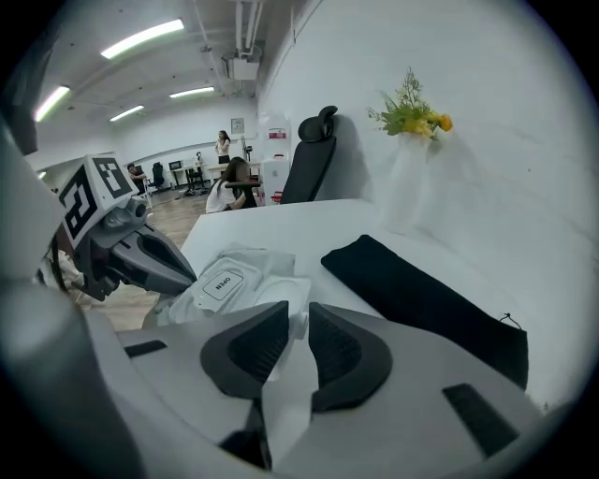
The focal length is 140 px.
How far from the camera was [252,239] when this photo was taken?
292 millimetres

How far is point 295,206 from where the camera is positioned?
46.7 cm

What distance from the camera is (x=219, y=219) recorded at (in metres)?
0.374

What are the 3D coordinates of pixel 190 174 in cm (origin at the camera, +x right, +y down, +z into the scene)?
(-333.6, -187.7, 347.9)

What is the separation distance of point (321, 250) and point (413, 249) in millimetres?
219

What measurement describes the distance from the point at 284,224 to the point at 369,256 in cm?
21.2

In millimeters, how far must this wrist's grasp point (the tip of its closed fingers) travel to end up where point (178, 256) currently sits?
166

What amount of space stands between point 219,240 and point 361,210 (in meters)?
0.431

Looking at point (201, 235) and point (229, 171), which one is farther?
point (229, 171)

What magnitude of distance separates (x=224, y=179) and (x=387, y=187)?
5.062 feet

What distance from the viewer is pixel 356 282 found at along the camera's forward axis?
0.616ft

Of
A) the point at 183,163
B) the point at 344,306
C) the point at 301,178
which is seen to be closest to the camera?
the point at 344,306

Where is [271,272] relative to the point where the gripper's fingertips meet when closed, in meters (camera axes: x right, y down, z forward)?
(-0.026, -0.009, 0.057)

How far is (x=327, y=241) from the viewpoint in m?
0.292

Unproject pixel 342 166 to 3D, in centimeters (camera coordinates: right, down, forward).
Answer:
(21.1, -34.8, 65.6)

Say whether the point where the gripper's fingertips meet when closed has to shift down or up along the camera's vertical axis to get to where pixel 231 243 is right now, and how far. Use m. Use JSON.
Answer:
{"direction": "up", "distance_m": 0.037}

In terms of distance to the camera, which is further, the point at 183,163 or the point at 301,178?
the point at 183,163

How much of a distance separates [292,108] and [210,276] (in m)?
1.625

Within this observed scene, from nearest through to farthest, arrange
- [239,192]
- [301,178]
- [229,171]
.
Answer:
[301,178]
[229,171]
[239,192]

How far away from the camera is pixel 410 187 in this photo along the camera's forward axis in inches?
10.60

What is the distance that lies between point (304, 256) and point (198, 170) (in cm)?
502.3

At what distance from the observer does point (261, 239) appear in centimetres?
29.3

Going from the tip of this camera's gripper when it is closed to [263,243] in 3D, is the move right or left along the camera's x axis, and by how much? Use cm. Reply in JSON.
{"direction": "left", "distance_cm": 6.7}

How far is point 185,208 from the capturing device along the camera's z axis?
2.631m

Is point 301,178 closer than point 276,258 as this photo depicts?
No

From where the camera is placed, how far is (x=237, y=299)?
13.2cm

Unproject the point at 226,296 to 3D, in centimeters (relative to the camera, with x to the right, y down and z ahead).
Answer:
(-7.4, 6.1, 12.8)
